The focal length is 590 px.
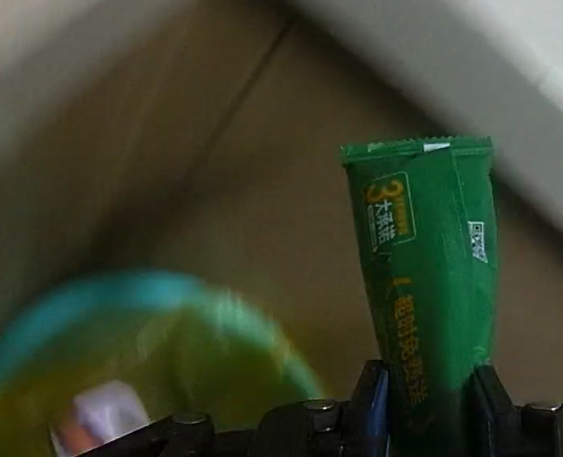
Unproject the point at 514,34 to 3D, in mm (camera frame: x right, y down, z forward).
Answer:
(101, -89, 242)

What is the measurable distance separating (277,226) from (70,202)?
153mm

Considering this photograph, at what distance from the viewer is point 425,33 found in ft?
0.813

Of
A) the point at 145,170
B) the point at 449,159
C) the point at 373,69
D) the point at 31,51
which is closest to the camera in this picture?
the point at 449,159

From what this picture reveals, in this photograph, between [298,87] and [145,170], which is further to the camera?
[145,170]

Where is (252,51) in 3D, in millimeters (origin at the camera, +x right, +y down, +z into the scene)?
(-18, -94, 310)

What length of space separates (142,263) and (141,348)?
81mm

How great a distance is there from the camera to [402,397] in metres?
0.118

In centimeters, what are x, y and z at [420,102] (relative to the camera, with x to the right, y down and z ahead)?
(6.7, -6.2, 28.0)

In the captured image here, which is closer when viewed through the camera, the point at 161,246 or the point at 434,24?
the point at 434,24

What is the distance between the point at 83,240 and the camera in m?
0.416

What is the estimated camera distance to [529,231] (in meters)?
0.311

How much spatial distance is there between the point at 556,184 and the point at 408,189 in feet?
0.650

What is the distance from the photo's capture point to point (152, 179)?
42.5 centimetres

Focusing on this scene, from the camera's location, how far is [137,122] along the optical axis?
0.331 meters

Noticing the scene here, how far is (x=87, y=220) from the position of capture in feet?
1.276

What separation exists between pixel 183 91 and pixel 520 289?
0.784 ft

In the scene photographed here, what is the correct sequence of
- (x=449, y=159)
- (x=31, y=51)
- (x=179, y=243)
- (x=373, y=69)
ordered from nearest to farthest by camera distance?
1. (x=449, y=159)
2. (x=31, y=51)
3. (x=373, y=69)
4. (x=179, y=243)

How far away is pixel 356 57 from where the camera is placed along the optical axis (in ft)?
0.929

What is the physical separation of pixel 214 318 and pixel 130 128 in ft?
0.694

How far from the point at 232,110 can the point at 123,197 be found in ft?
0.394

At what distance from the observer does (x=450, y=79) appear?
0.848ft

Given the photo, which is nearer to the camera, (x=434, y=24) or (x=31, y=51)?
(x=31, y=51)
